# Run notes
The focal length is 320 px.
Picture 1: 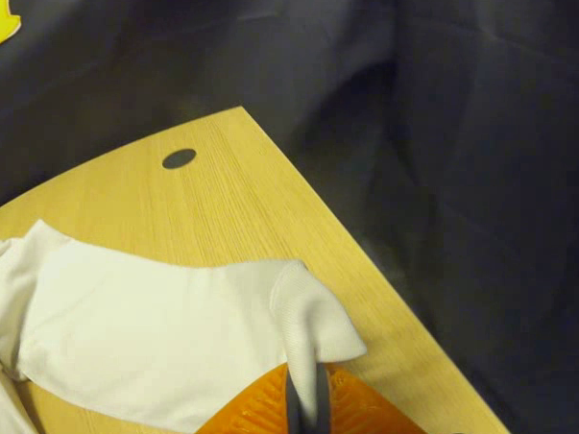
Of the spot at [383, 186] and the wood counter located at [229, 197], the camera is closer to the wood counter located at [229, 197].
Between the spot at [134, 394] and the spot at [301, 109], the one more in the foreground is the spot at [134, 394].
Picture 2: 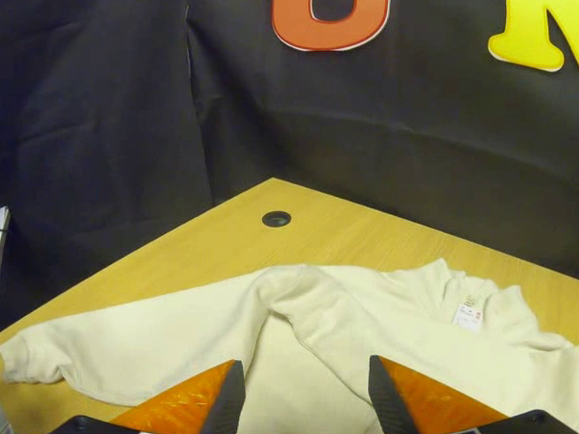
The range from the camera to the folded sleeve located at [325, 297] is 0.373 m.
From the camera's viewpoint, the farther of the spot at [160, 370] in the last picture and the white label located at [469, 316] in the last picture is the white label located at [469, 316] in the last picture.
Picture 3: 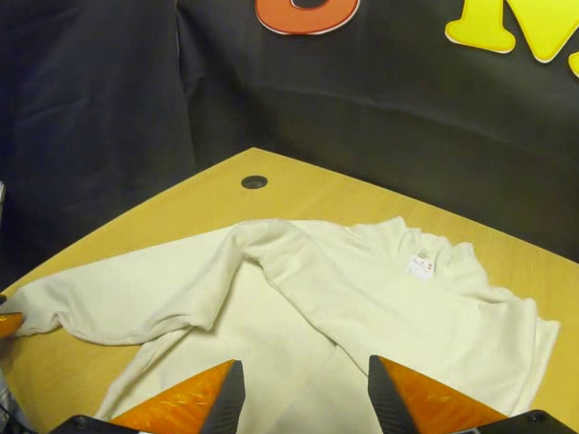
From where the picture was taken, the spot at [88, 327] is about 0.327 m away.
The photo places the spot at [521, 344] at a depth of 0.251 m.
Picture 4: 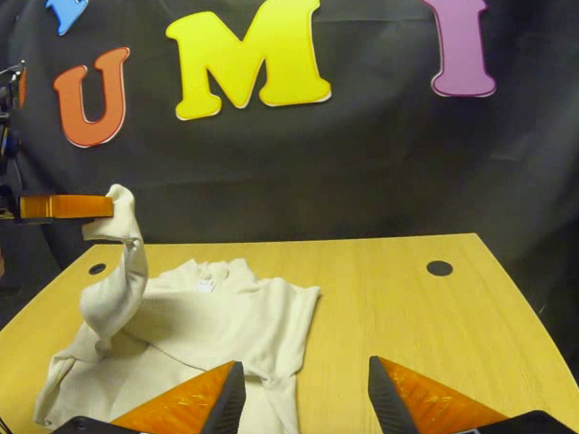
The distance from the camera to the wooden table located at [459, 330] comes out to 0.397 m.
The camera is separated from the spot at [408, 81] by 0.557 m.
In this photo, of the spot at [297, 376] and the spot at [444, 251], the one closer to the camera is the spot at [297, 376].
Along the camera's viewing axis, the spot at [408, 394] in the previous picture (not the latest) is 0.097 m out.
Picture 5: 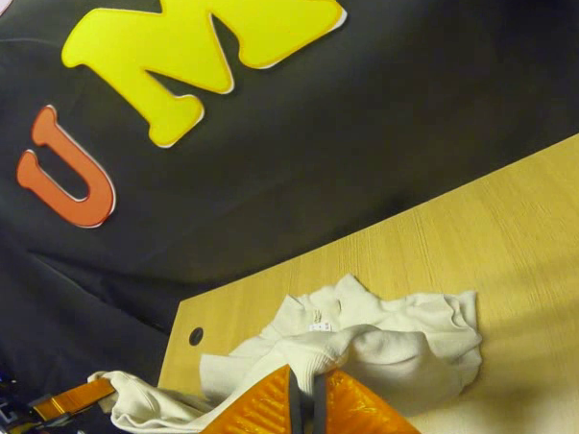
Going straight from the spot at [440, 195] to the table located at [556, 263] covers 0.263 m.
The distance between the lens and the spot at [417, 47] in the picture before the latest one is 0.518 m.
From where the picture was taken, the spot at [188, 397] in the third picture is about 0.102 m away.
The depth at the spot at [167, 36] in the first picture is 0.423 m.
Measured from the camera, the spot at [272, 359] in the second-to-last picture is 0.383 m away.
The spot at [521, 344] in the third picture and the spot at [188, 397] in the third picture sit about 0.353 m from each other.
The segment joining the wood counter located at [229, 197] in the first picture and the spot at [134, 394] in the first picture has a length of 0.254 m.
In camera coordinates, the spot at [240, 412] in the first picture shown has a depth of 0.092 m.
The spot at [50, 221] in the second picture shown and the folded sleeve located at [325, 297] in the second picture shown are 0.871 m apart.
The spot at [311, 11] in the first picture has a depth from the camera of 0.464 m.
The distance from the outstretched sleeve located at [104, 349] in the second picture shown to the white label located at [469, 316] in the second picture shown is 0.482 m.
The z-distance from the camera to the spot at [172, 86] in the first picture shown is 0.499 m.
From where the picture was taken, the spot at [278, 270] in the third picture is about 0.412 m away.
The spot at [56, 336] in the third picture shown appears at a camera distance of 0.311 m.
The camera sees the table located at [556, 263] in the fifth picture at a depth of 0.285 m.
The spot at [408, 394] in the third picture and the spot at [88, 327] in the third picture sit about 0.404 m from each other.
